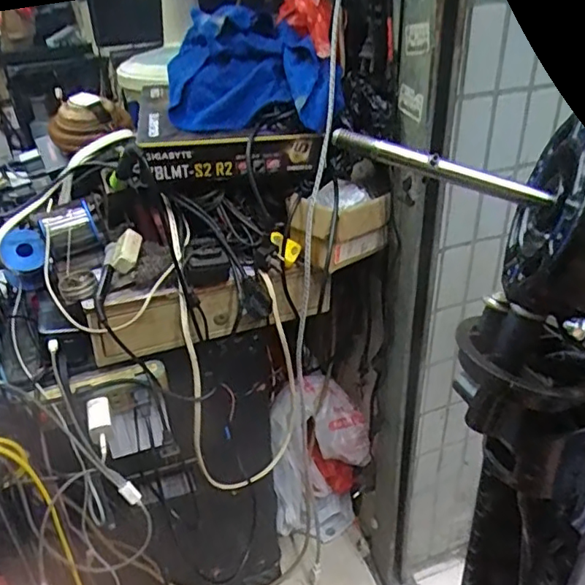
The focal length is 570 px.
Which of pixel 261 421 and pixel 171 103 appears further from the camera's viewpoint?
pixel 261 421

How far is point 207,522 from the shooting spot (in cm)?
100.1

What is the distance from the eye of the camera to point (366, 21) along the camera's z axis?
0.67m

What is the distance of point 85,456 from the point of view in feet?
2.28

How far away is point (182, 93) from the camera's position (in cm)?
66.9

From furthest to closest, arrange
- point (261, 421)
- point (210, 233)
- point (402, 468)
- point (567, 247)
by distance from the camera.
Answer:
point (402, 468) → point (261, 421) → point (210, 233) → point (567, 247)

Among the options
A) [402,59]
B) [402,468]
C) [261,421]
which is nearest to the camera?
[402,59]

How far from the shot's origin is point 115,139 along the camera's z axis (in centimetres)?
76.9

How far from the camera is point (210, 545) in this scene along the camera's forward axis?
103.4cm

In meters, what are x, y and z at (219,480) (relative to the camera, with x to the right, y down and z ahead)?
(-0.113, 0.291, 0.882)

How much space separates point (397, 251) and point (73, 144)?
482 millimetres

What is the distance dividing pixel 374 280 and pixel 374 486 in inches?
16.43

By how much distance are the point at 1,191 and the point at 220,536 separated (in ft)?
2.24

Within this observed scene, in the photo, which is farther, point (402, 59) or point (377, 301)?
point (377, 301)

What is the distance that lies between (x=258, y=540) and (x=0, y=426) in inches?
22.10

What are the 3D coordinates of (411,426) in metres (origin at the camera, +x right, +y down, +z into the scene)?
(0.196, 0.220, 0.941)

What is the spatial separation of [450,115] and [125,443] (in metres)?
0.63

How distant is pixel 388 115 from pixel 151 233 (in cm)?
35.4

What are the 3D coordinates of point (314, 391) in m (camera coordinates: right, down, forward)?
(0.042, 0.189, 1.097)

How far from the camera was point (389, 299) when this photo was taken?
2.861 ft

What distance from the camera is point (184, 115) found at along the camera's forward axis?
2.251ft

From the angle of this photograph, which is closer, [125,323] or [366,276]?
[125,323]

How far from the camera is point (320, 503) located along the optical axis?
1240 millimetres
